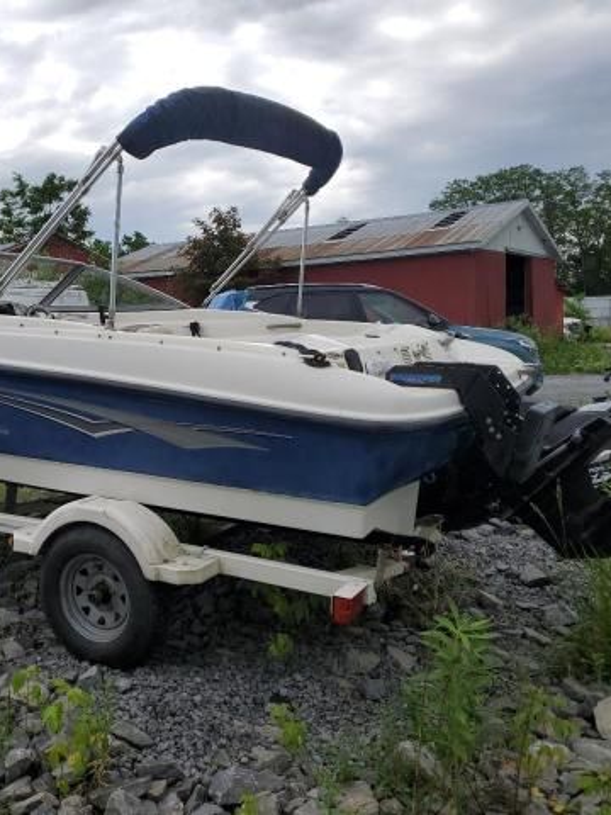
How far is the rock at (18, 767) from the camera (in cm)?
293.4
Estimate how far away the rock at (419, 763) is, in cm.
273.0
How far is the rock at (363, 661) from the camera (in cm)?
378.7
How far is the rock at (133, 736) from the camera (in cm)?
315.6
